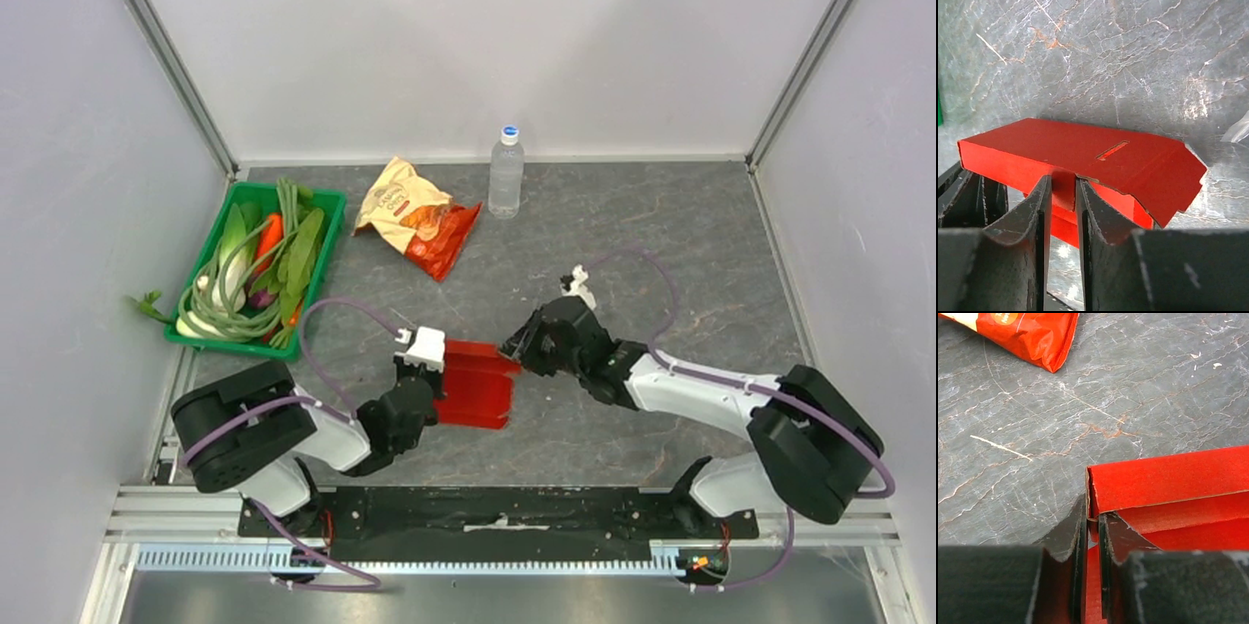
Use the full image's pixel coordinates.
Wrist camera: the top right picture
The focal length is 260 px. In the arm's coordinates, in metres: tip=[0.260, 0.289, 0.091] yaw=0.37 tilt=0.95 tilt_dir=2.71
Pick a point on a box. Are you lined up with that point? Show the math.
Box: pixel (1075, 146)
Spot straight below the gripper: (1063, 182)
Error right in the image ≈ -0.014 m (as if seen from straight overhead; perspective puts the point's pixel right of the landing spot)
Error up in the image ≈ 0.014 m
Image right, in the arm's axes = (cos(yaw), sin(yaw)) = (cos(0.37), sin(0.37)) = (0.932, 0.362)
Image up, in the arm's axes = (-sin(yaw), cos(yaw)) = (-0.362, 0.932)
Move = error right × image right + error up × image up = -0.014 × (0.932, 0.362) + 0.014 × (-0.362, 0.932) = (-0.018, 0.008) m
Goal = tip + move = (0.260, 0.289) + (-0.018, 0.008) = (0.242, 0.297) m
Length of the move = √((-0.018)² + 0.008²) = 0.01970 m
Lined up (within 0.02 m)? 0.01970 < 0.02, so yes
